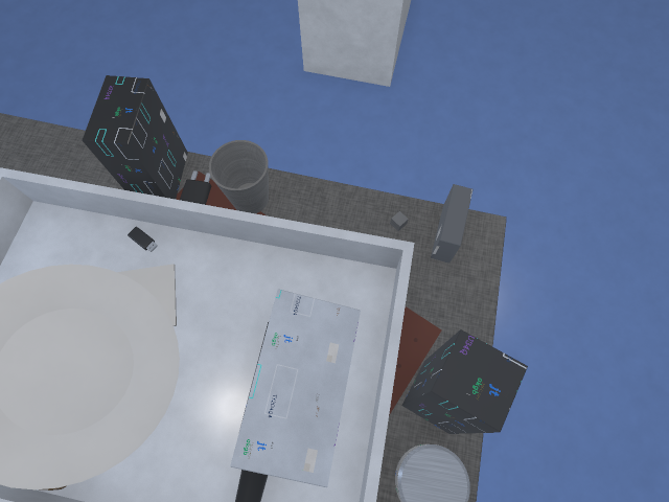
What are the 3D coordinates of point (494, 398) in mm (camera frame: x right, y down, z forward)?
(145, 134, 412)

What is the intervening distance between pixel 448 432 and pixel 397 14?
1237 millimetres

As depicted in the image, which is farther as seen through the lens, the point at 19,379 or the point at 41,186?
the point at 41,186

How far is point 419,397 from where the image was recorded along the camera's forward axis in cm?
47.4

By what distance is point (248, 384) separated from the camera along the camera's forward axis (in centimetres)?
60.6

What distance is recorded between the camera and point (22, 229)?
69.4 cm

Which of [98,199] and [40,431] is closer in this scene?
[40,431]

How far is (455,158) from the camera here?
154.2 cm

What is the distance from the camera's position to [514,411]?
1235 millimetres

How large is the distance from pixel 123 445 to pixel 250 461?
6.92 inches

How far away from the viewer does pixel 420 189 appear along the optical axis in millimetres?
1496

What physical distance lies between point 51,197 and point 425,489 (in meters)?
0.657

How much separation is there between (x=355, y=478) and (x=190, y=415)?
22.5cm

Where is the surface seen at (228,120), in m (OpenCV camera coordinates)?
(-0.374, -0.459, 1.605)

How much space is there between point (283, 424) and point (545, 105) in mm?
1572

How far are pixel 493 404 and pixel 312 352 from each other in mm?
193

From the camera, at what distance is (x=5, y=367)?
20.39 inches

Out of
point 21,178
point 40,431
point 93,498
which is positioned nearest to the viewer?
point 40,431

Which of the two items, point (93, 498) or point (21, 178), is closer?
point (93, 498)

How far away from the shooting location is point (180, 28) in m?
1.773

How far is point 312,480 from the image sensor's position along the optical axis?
17.91 inches

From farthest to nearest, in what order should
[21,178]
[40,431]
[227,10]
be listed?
[227,10] → [21,178] → [40,431]

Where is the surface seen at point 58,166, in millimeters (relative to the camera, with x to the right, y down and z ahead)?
(-449, -137, 739)
